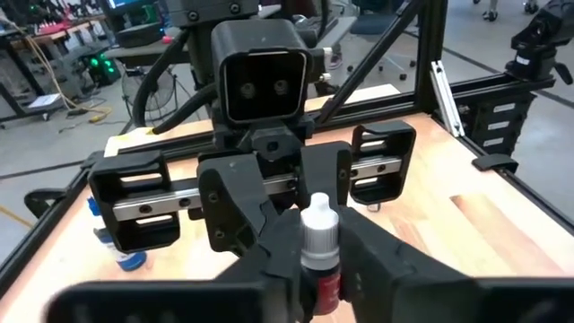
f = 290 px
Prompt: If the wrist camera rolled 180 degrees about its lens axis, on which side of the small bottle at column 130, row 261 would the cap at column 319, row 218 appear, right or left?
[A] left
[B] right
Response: [A] left

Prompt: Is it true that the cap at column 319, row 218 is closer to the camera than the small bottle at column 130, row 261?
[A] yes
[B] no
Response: [A] yes

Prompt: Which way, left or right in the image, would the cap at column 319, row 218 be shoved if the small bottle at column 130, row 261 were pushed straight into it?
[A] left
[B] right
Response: [B] right

